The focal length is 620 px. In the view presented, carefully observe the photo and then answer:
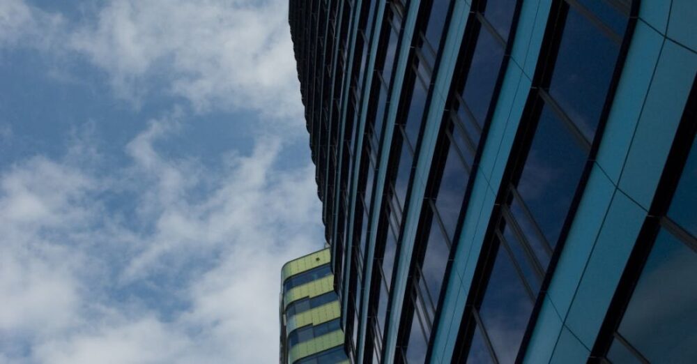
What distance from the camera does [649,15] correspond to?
7543 mm

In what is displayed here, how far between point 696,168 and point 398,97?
43.4 feet

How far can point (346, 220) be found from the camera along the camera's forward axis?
29141mm

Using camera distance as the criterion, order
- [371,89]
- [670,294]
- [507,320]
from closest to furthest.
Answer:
[670,294] → [507,320] → [371,89]

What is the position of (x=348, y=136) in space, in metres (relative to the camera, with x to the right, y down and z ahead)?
(-0.02, -2.12, 28.67)

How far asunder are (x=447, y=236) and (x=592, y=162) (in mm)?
6993

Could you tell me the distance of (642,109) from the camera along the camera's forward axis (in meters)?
7.66

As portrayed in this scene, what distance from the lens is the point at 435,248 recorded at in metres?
16.5

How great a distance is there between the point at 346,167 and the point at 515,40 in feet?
60.4

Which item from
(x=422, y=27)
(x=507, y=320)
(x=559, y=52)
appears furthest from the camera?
(x=422, y=27)

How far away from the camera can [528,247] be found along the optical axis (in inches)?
432

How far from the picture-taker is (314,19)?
122 ft

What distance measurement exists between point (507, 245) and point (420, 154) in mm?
6141

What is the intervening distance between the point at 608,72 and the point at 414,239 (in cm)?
1002

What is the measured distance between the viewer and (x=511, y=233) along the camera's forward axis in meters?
11.8

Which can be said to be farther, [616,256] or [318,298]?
[318,298]

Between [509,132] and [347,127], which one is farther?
[347,127]

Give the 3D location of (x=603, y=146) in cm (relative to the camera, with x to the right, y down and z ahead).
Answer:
(350, -49, 848)

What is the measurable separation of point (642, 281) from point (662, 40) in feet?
9.85

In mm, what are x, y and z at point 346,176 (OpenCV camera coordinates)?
(-84, -284, 29656)

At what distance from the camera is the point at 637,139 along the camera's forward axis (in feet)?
25.5

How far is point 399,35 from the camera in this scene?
64.5ft

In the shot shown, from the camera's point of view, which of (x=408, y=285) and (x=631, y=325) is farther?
(x=408, y=285)
